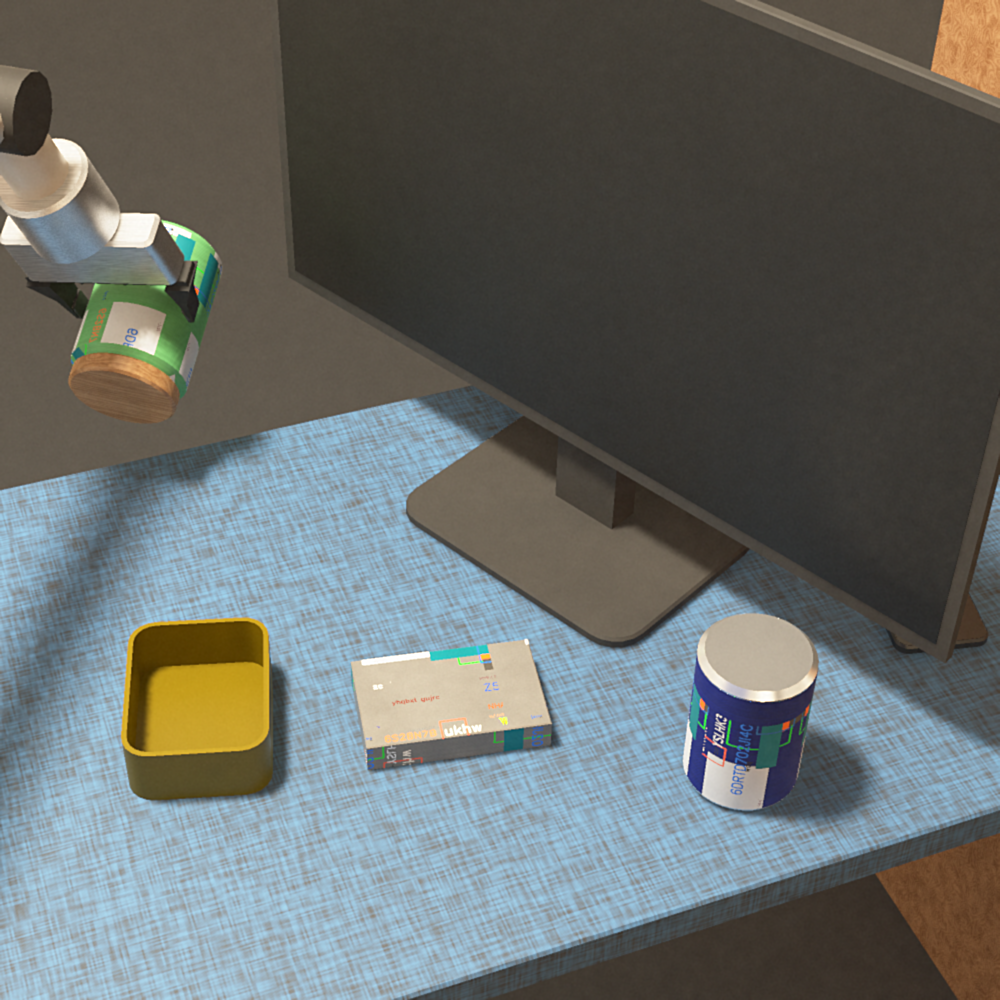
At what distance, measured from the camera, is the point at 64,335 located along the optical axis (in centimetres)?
258.8

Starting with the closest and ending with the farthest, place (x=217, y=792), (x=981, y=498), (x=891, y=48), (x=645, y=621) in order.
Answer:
(x=981, y=498), (x=217, y=792), (x=645, y=621), (x=891, y=48)

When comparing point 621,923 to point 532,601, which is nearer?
point 621,923

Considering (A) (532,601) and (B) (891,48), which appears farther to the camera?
(B) (891,48)

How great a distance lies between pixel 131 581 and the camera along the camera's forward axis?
132.1 centimetres

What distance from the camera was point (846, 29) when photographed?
3.313 metres

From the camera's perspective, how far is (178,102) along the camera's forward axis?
3075mm

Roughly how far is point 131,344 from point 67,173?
14.6cm

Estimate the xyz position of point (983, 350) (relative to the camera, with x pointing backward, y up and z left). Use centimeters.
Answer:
(-102.6, 8.3, -26.8)

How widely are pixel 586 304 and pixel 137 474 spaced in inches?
15.37

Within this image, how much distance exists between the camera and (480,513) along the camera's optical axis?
1.368 metres

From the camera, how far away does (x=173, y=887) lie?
1124mm

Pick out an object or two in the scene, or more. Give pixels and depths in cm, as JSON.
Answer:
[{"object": "jar", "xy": [143, 341], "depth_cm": 132.2}, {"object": "monitor", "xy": [666, 289], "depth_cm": 117.7}]

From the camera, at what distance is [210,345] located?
257.7 centimetres

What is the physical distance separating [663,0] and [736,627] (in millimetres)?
378

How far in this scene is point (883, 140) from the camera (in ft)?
3.289

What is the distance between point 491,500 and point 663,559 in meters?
0.138

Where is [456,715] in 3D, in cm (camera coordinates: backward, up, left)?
(-120.2, -14.0, 2.8)
